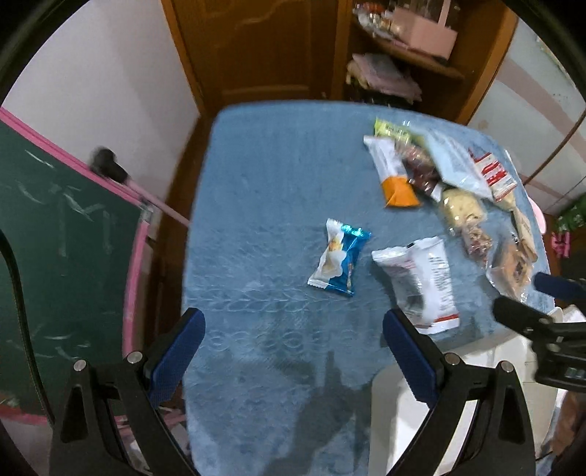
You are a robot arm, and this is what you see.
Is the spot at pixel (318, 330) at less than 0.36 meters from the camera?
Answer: yep
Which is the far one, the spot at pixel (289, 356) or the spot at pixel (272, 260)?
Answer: spot at pixel (272, 260)
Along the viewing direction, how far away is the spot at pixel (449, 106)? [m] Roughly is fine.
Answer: 0.56
